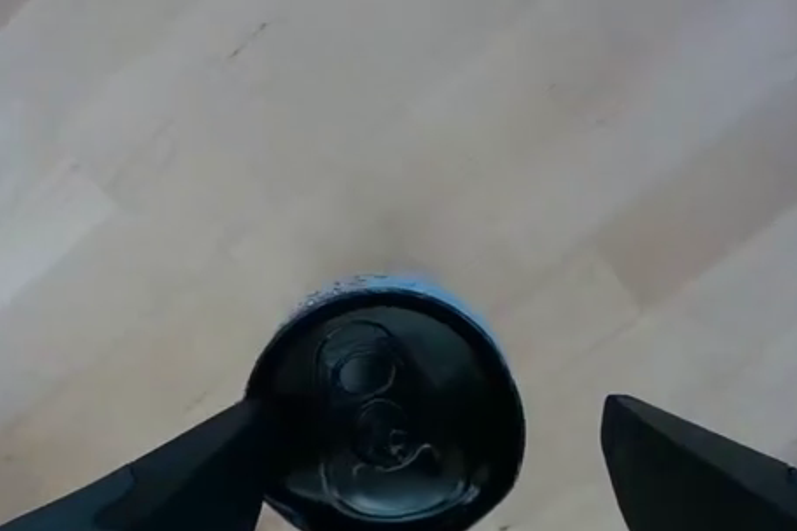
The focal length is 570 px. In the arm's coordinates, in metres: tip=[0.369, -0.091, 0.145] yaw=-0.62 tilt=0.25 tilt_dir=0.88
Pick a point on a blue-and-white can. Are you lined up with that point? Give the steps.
Blue-and-white can: pixel (383, 411)
Going straight down, the gripper lands at: (430, 416)
Gap right in the image ≈ -0.009 m
Gap up in the image ≈ 0.001 m
Image right, in the arm's axes = (cos(yaw), sin(yaw)) = (cos(-0.62), sin(-0.62)) = (0.814, -0.581)
Image up, in the arm's axes = (-sin(yaw), cos(yaw)) = (0.581, 0.814)
Move = gap right · image right + gap up · image up = -0.009 · (0.814, -0.581) + 0.001 · (0.581, 0.814) = (-0.007, 0.006) m
New position = tip + move = (0.369, -0.091) + (-0.007, 0.006) = (0.362, -0.085) m
Distance to move = √((-0.007)² + 0.006²) = 0.009 m
Lined up (within 0.02 m)? 0.009 < 0.02, so yes
